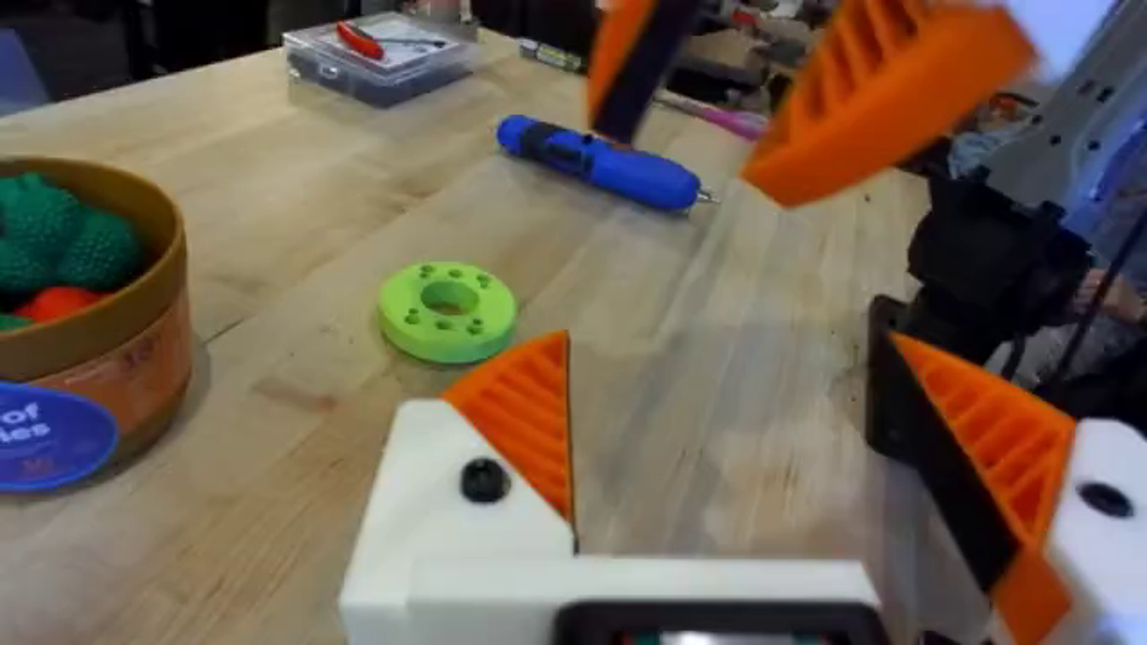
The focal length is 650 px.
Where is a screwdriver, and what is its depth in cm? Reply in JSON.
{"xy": [638, 176], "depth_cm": 61.4}
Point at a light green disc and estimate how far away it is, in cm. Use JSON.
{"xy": [448, 307], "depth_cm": 43.9}
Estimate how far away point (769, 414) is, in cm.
43.2
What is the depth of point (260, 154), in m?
0.56
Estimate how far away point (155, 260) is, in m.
0.32
